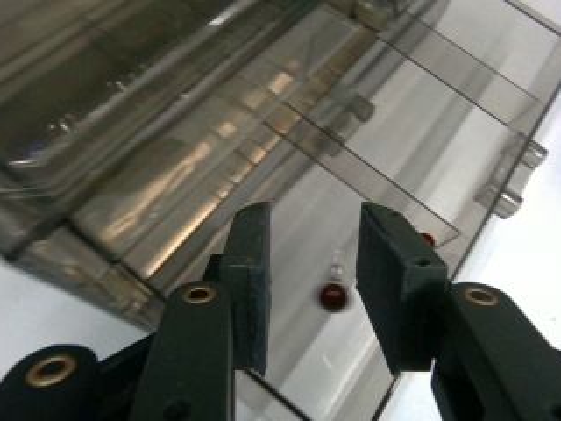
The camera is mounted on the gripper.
Question: From this vantage point, how far off is the small dark red bead at x=333, y=297?
1: 0.107 m
2: 0.164 m
3: 0.045 m
4: 0.069 m
Answer: 2

Question: how far behind the spot at pixel x=186, y=69, depth-wise, is the spot at pixel x=116, y=76?
1: 0.123 m
2: 0.253 m
Answer: 1

Question: Depth estimate for the spot at pixel x=477, y=41, please.
1: 0.127 m
2: 0.233 m
Answer: 2

Question: The spot at pixel x=113, y=79 is how far from the camera?
1: 0.088 m
2: 0.191 m
Answer: 2

Question: Can you tell how far the spot at pixel x=69, y=169 is from the camera?
1: 0.059 m
2: 0.109 m
3: 0.032 m
Answer: 1

Question: Estimate how far from the lens the spot at pixel x=106, y=290 is.
1: 0.015 m
2: 0.085 m
3: 0.048 m
4: 0.027 m
Answer: 2

Question: How far is the spot at pixel x=290, y=176 from me, looking through this camera?
1: 0.179 m
2: 0.112 m
Answer: 1

